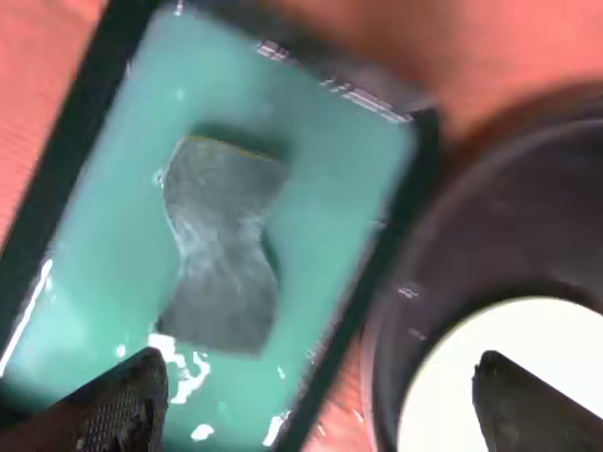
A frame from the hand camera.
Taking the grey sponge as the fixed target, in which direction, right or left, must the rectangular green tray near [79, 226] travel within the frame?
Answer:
right
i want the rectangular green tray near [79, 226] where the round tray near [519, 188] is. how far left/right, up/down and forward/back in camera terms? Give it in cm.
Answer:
27.5 right; 2.6 up; 4.3 forward
